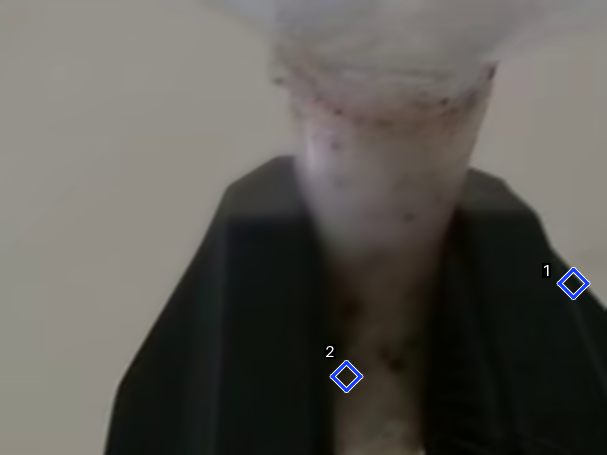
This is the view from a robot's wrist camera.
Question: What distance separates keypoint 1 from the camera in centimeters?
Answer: 7.3 centimetres

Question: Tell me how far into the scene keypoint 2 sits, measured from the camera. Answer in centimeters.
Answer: 8.1 centimetres

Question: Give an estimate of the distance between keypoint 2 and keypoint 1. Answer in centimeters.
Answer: 2.1 centimetres

